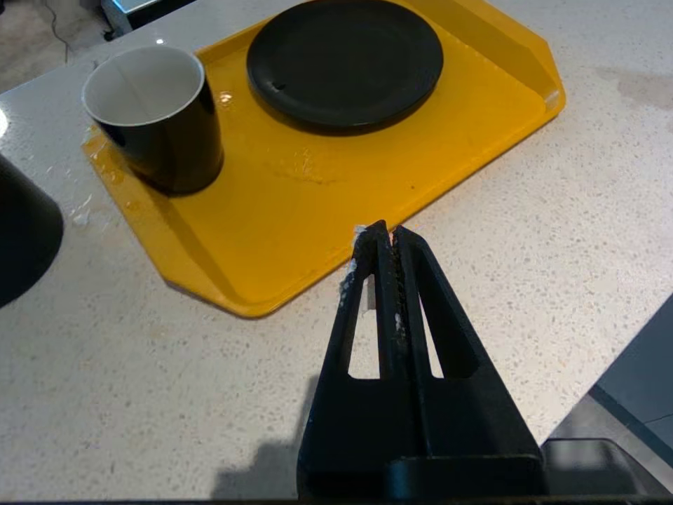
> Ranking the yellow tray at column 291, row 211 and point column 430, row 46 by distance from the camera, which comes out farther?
Point column 430, row 46
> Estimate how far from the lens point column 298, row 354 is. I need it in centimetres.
Approximately 34 centimetres
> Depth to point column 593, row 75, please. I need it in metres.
Approximately 0.47 metres
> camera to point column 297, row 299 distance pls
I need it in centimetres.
Approximately 36 centimetres
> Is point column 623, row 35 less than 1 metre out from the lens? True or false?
True
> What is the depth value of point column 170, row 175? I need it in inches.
Approximately 15 inches
